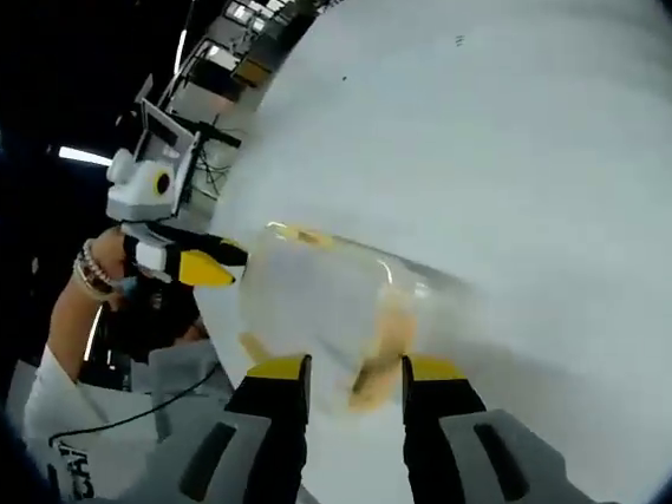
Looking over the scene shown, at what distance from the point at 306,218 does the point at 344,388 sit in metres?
0.21

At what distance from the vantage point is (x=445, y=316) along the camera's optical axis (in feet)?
0.54

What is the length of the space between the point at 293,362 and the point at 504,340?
0.431 ft

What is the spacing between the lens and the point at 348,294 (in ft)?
0.78

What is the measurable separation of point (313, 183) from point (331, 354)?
21.9cm

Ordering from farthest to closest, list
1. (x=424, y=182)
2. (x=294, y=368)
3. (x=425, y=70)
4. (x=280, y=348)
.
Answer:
(x=280, y=348), (x=425, y=70), (x=424, y=182), (x=294, y=368)

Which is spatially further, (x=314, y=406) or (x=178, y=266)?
(x=314, y=406)

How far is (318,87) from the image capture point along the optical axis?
16.51 inches

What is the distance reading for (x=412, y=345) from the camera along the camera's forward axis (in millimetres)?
178

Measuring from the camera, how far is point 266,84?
3655 millimetres

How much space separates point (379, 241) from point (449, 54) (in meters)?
0.24

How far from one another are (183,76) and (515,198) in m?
6.39

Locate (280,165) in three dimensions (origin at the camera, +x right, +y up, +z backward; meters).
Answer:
(-0.102, 0.156, -0.428)

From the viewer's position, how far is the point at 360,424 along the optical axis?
7.47 inches

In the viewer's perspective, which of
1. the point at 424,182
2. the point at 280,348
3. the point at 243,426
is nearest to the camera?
the point at 243,426

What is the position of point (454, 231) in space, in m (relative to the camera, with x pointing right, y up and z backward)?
(0.089, 0.015, -0.174)

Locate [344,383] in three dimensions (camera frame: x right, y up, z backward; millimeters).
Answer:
(6, -125, -216)

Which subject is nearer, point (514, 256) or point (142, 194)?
point (514, 256)

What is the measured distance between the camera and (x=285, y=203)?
37.4 cm

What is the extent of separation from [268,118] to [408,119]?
0.49 meters

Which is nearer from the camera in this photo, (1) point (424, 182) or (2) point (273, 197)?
(1) point (424, 182)

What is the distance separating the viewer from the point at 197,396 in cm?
39.9

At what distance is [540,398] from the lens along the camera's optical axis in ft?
0.32
